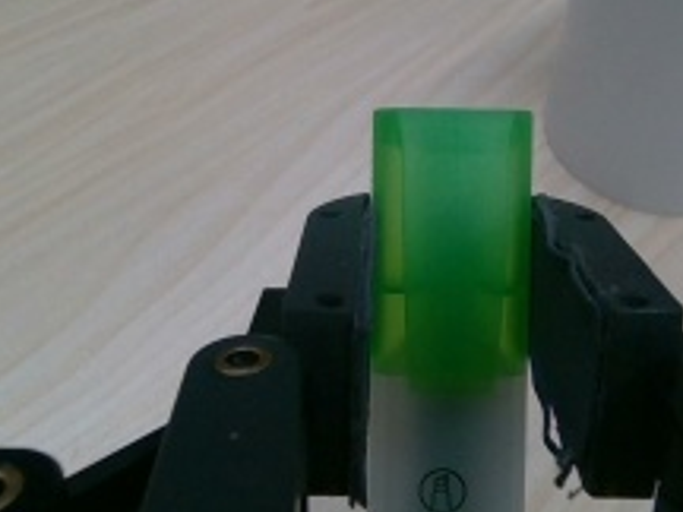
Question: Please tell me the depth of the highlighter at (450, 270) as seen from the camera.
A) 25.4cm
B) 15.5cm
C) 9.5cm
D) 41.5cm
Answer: C

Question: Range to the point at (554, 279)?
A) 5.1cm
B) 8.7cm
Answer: B

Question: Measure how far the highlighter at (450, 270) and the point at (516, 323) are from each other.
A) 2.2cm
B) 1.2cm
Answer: B

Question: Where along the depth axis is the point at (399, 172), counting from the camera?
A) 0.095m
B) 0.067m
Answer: A

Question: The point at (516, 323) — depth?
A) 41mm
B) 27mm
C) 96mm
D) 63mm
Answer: C

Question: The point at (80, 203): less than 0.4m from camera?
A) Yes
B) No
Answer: A

